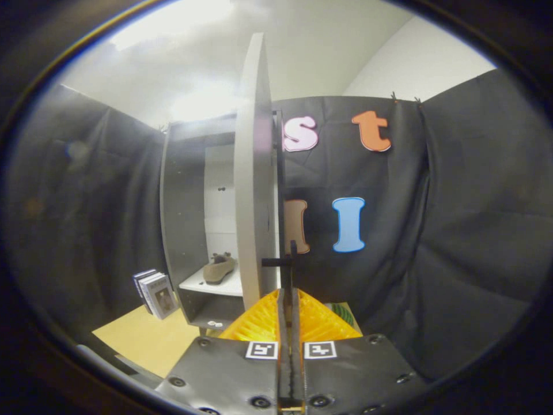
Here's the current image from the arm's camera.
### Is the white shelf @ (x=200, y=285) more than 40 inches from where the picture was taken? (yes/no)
No

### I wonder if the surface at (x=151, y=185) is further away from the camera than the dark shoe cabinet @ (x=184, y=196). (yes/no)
Yes

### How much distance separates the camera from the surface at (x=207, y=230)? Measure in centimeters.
81.1 centimeters

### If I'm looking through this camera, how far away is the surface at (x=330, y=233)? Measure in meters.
0.899 meters

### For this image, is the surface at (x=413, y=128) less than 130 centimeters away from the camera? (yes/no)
Yes

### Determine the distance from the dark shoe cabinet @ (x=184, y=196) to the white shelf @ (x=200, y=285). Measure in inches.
14.4 inches

